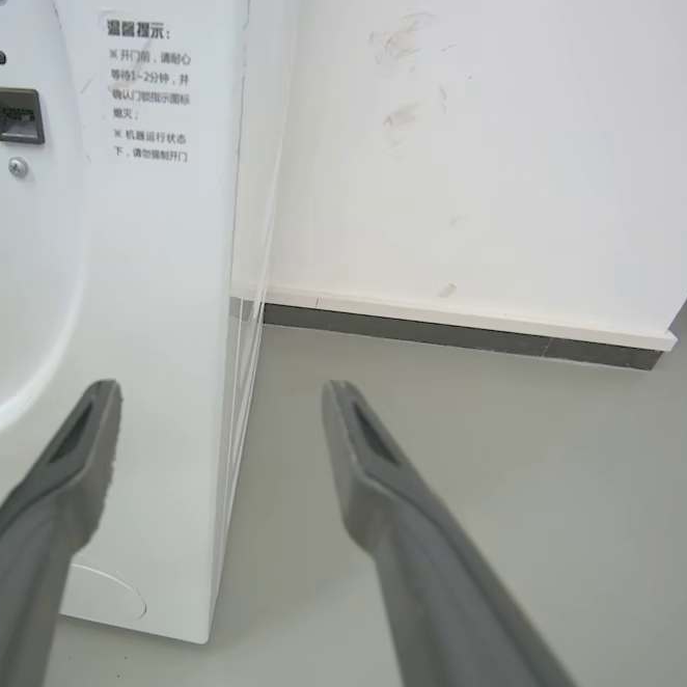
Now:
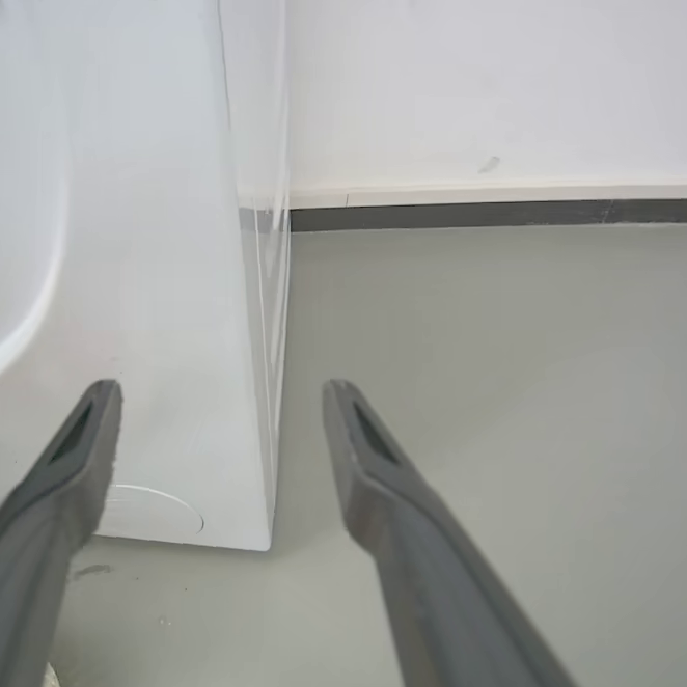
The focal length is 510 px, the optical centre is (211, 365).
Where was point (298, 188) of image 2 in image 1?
[274, 285]
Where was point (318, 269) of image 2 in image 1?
[283, 362]
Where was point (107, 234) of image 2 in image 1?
[112, 340]
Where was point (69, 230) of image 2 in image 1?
[78, 332]
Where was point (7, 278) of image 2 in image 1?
[7, 358]
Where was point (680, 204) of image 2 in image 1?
[610, 349]
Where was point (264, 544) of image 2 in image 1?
[202, 636]
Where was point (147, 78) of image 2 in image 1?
[173, 230]
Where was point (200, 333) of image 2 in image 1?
[180, 434]
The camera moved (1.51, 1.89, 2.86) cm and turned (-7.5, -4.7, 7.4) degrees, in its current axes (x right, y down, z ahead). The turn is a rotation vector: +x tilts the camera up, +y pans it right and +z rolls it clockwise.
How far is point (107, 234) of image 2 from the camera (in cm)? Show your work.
In image 1: (112, 340)
Lens distortion: small
Corrected for the turn = (112, 340) rotated by (7.5, 4.7, -7.4) degrees = (147, 284)
Disparity in y = 284 - 234 = 50 px
Pixels from centre = 284 - 365 = -81 px
Depth = (focal length * move down - pixels from centre * move ahead) / disparity = (510 * 1.89 - (-81) * 2.86) / 50 = (963.9 - (-231.66)) / 50 = 1195.56 / 50 = 23.9 cm
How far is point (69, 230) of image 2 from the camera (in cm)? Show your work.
In image 1: (78, 332)
Lens distortion: small
Corrected for the turn = (78, 332) rotated by (7.5, 4.7, -7.4) degrees = (113, 280)
Disparity in y = 280 - 230 = 50 px
Pixels from centre = 280 - 365 = -85 px
Depth = (focal length * move down - pixels from centre * move ahead) / disparity = (510 * 1.89 - (-85) * 2.86) / 50 = (963.9 - (-243.1)) / 50 = 1207 / 50 = 24.1 cm
